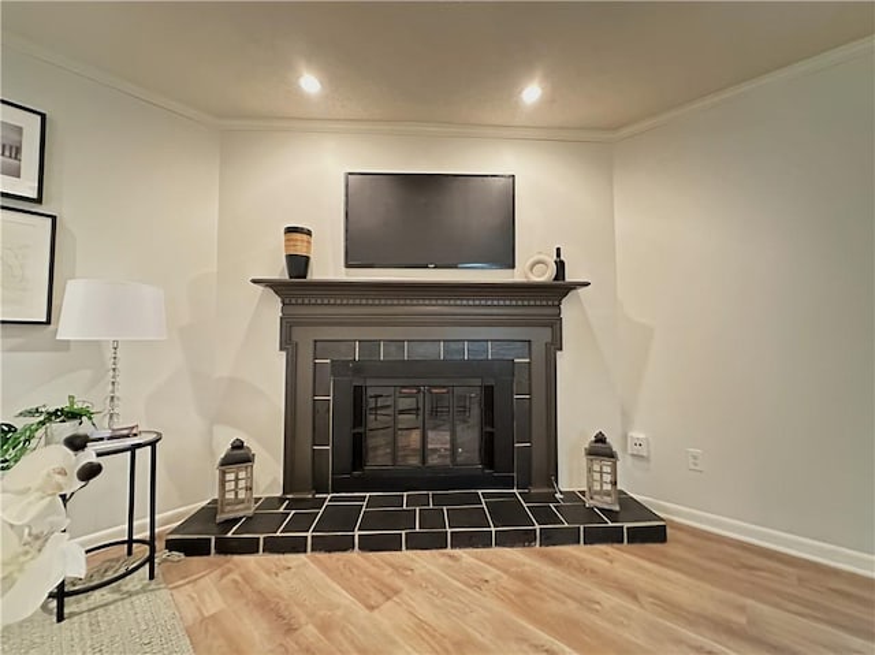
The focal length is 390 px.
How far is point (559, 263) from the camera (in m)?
2.445
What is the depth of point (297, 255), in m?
2.312
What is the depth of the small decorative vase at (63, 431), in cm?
139.5
